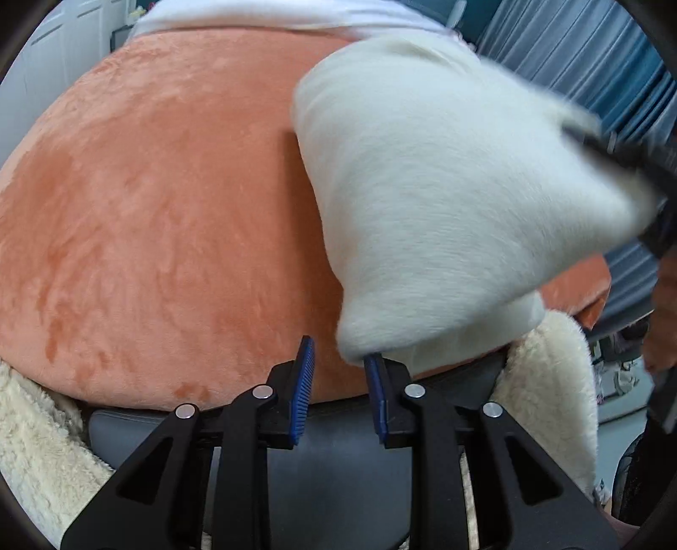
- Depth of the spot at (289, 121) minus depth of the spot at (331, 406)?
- 11.6 cm.
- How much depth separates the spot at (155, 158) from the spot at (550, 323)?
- 4.8 cm.
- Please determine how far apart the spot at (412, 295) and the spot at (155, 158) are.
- 28.5 cm.
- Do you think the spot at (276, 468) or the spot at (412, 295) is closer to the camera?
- The spot at (412, 295).
